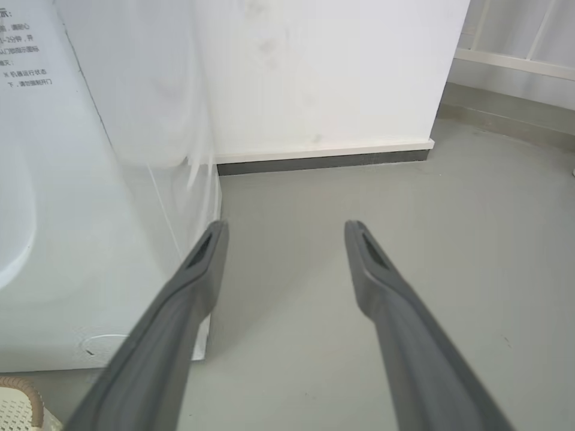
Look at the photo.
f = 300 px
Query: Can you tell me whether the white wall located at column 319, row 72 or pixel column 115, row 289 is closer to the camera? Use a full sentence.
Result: The nearer to the camera, of the white wall located at column 319, row 72 and pixel column 115, row 289, is pixel column 115, row 289.
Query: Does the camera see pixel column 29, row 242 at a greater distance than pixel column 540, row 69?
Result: No
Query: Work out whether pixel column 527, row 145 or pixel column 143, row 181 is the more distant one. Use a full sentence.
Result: Measured from the camera, the farther of pixel column 527, row 145 and pixel column 143, row 181 is pixel column 527, row 145.
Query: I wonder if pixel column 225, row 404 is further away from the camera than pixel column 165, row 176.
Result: Yes
